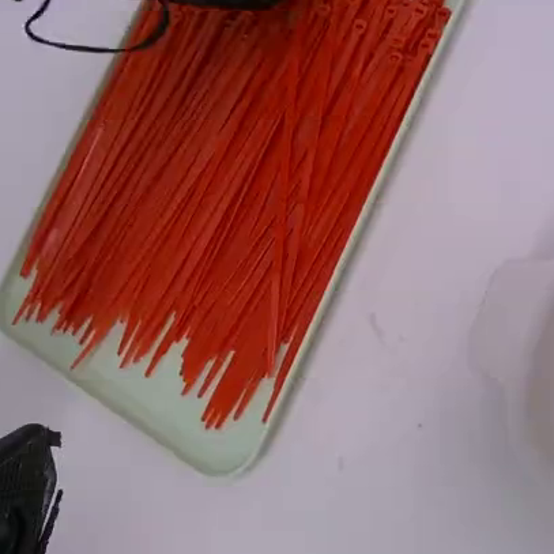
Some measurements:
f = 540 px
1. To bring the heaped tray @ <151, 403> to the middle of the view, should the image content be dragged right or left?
right
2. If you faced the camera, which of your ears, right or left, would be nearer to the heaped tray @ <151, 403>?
right
